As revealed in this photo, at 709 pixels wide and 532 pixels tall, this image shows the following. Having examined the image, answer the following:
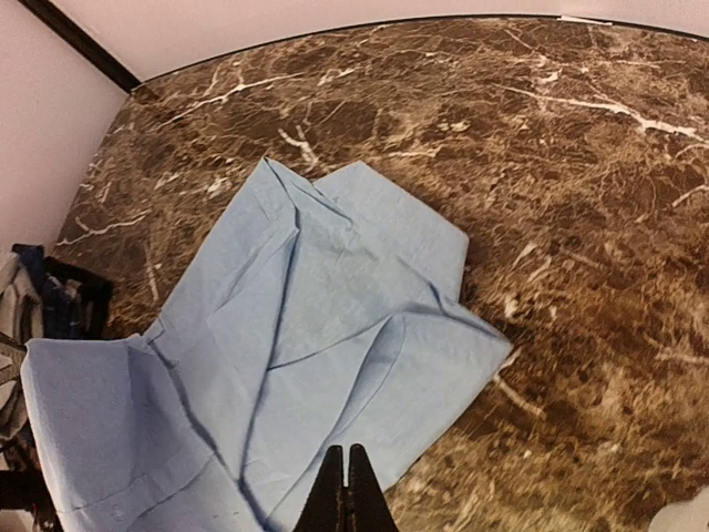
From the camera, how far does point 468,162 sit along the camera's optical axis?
293 millimetres

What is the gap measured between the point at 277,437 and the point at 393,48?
0.404 meters

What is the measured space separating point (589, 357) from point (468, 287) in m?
0.100

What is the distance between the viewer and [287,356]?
0.946 ft

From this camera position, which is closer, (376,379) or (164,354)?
(376,379)

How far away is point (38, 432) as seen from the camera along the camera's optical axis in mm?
193

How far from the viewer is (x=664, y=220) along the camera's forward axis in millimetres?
213

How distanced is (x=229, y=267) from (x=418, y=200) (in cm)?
17.9

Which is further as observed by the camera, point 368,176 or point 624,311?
point 368,176

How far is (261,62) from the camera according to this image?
18.26 inches

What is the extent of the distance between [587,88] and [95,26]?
2.602 feet

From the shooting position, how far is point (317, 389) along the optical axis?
0.268 metres

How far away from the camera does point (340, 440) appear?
248 millimetres

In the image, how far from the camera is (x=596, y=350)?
209mm

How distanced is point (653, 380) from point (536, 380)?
85 millimetres

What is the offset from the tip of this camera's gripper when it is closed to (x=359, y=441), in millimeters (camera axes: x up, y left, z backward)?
(-69, -10, -150)

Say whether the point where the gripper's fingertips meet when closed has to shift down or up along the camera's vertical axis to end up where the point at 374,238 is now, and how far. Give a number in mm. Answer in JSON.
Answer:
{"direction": "up", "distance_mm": 73}

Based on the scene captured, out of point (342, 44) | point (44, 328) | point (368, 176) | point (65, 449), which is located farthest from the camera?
point (342, 44)

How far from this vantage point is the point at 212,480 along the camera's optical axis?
0.892 feet

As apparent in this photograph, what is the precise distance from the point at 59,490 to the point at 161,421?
0.124m

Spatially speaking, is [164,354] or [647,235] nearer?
[647,235]

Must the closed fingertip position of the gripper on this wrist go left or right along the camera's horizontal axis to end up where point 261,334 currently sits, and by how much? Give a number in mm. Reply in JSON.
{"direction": "left", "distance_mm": 67}

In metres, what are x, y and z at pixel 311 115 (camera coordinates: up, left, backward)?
(0.161, 0.035, -0.382)

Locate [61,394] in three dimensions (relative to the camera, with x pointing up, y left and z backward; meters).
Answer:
(-0.094, 0.210, -0.216)

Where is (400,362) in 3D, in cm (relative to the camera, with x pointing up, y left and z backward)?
(-6.6, -3.8, -25.2)

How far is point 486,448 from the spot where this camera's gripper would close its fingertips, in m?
0.168

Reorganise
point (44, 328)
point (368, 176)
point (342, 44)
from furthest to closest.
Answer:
point (342, 44)
point (44, 328)
point (368, 176)
